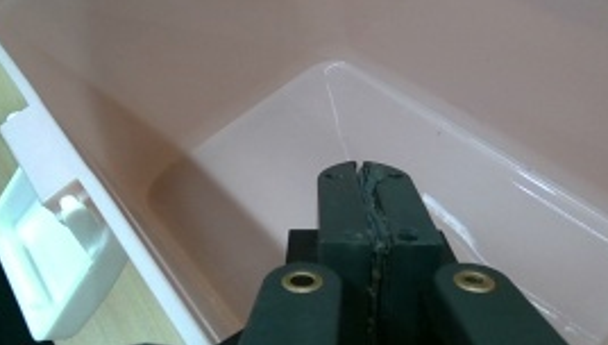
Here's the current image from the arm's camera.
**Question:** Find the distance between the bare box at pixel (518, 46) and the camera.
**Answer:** 7.3 in.

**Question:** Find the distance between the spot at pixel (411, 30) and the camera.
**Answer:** 9.1 in.

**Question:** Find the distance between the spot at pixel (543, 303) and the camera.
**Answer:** 7.5 in.

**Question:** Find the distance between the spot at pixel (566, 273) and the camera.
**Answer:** 7.7 in.

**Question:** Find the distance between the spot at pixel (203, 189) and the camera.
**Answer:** 10.1 in.

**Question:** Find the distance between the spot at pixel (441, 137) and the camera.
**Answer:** 9.8 in.

